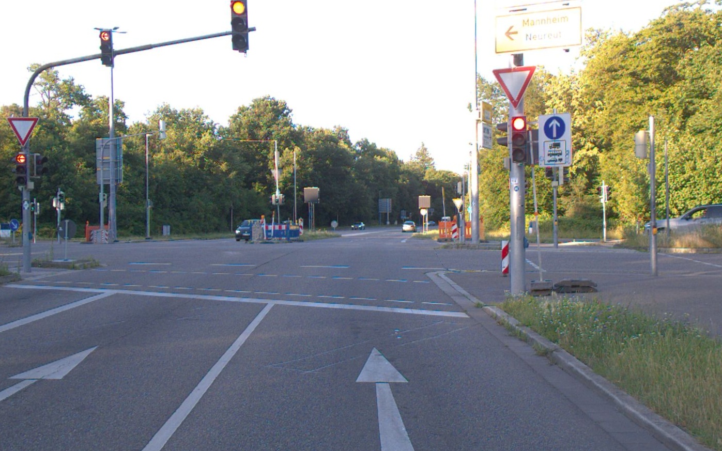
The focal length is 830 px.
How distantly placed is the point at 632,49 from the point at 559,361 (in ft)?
198

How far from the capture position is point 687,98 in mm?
56761

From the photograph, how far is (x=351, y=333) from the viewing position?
10687mm

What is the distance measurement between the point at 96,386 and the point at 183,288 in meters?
9.81

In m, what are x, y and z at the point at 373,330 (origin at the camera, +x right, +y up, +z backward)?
(0.17, -1.32, -10.99)

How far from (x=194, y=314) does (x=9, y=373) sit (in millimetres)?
4921

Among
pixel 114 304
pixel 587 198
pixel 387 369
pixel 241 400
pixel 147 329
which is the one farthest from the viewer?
pixel 587 198

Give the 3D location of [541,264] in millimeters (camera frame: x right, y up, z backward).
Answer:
(5018, -1034, -23181)

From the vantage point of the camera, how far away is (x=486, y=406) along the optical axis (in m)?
6.76

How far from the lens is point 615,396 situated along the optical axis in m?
7.11

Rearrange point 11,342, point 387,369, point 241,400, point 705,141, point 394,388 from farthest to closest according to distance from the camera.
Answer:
point 705,141 → point 11,342 → point 387,369 → point 394,388 → point 241,400

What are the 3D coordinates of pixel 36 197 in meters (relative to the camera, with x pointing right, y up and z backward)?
(-29.37, 2.41, -75.60)

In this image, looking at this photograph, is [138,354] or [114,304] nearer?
[138,354]

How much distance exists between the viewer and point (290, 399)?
276 inches

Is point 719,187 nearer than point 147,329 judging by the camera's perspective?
No

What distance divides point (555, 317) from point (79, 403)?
594 cm

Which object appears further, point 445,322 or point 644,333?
point 445,322

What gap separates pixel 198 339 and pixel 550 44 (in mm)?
8181

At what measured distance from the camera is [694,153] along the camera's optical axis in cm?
5021

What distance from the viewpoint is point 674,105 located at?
58109mm

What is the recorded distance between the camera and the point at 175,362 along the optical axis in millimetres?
8591

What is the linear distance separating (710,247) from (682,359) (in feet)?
69.4

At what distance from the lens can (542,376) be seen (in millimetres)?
8033
